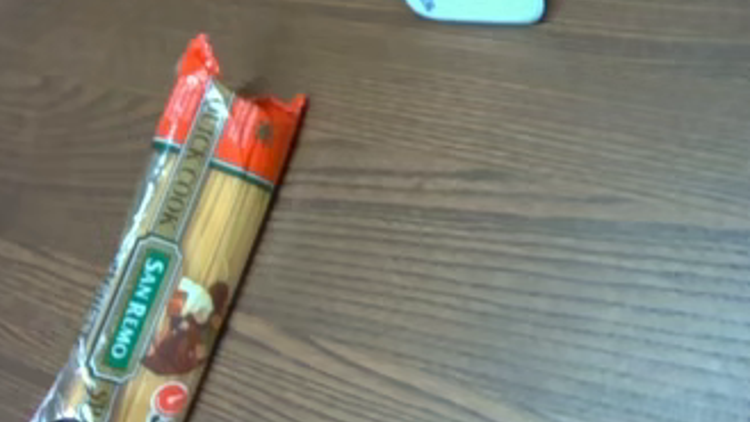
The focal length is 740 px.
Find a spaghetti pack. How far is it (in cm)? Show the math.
Pixel: (128, 379)
Edges: (98, 297), (212, 343)
Apparent span = sqrt((212 - 98)**2 + (343 - 297)**2) = 123 px
Real span ~ 6.7 cm
Distance from the camera = focal length * real span / apparent span = 740 * 6.7 / 123 = 40.3 cm
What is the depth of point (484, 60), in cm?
45.6
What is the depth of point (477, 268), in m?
0.411
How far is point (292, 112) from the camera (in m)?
0.463
